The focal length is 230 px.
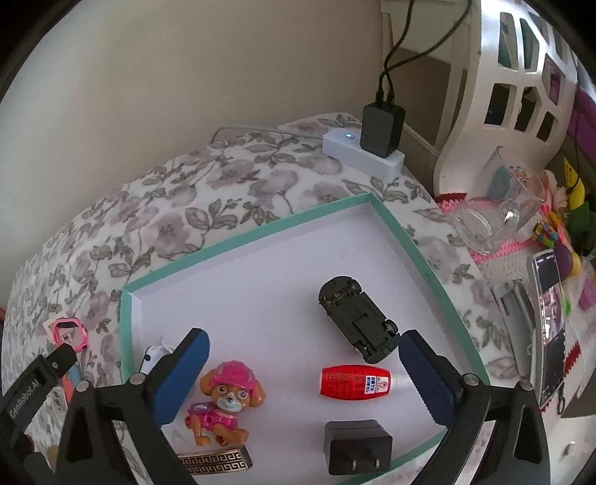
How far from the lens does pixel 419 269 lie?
0.186 metres

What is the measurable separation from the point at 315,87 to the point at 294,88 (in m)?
0.042

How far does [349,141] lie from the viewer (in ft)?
0.906

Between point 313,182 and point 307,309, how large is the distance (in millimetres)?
165

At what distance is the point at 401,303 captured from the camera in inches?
7.39

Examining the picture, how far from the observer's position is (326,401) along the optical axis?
15.4 cm

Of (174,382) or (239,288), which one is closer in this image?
(174,382)

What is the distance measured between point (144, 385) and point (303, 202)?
9.46 inches

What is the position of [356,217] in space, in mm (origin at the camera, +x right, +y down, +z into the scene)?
(58, -48, 236)

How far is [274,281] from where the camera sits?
20.9cm

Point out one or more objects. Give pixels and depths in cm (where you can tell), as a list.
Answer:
- small red bottle (354,380): 14.1 cm
- black plug adapter (357,451): 9.4 cm
- black toy car (357,324): 15.7 cm
- patterned bronze bar (214,463)
- flowered cloth (167,208): 28.5 cm
- shallow tray (391,220): 20.5 cm

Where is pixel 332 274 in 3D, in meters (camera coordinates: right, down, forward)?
(0.028, 0.010, 0.208)

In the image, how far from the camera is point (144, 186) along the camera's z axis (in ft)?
1.085

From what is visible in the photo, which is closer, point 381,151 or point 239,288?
point 239,288

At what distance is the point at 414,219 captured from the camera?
237mm

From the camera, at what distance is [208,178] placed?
0.307m

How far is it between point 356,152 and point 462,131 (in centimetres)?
14.3

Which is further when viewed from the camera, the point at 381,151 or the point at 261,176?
the point at 261,176
